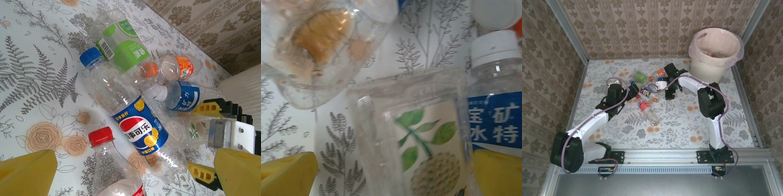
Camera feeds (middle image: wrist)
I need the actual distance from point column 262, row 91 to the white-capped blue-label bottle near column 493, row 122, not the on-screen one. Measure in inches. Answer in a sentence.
The Euclidean distance from point column 262, row 91 to the white-capped blue-label bottle near column 493, row 122 measures 5.6 inches.
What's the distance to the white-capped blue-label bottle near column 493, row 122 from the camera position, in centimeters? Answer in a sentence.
The range from the camera to the white-capped blue-label bottle near column 493, row 122 is 9.2 centimeters.
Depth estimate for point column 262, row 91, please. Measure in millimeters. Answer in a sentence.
From where the picture was taken, point column 262, row 91 is about 98 millimeters away.
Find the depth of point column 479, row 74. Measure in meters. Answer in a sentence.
The camera is separated from point column 479, row 74 by 0.112 meters.
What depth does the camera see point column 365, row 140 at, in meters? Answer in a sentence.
Looking through the camera, point column 365, row 140 is about 0.120 meters away.
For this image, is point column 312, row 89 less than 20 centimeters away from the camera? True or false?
true
